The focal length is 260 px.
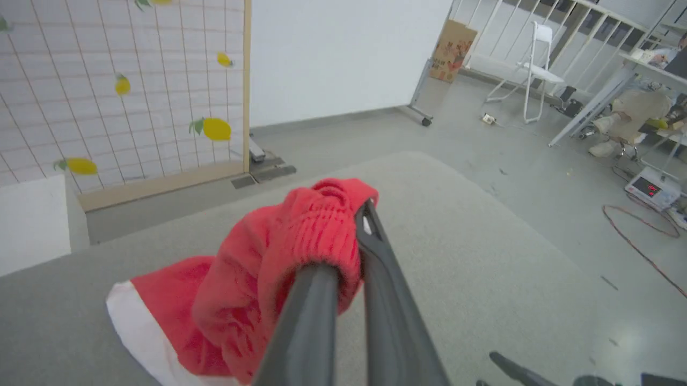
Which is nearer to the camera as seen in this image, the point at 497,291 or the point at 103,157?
the point at 497,291

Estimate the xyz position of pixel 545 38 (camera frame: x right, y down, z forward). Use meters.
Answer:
(1.374, -0.981, 1.737)

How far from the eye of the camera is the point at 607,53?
2142mm

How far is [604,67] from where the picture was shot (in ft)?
7.19

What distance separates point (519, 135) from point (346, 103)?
125.1 cm

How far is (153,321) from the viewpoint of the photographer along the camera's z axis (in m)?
0.22

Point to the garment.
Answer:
(268,279)

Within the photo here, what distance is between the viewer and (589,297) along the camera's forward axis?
0.43 meters

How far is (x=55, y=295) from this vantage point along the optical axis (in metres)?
0.24

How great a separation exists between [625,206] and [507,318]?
1.58 metres

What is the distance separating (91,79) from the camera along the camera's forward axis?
503 millimetres

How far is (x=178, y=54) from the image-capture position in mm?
571

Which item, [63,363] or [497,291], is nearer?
[63,363]

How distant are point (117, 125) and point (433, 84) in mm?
2101

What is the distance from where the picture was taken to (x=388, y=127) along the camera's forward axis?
1375 mm

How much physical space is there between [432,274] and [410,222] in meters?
0.10

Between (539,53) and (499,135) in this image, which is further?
(539,53)

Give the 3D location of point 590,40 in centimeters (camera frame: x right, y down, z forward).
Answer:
(205.7, -118.1, 208.5)
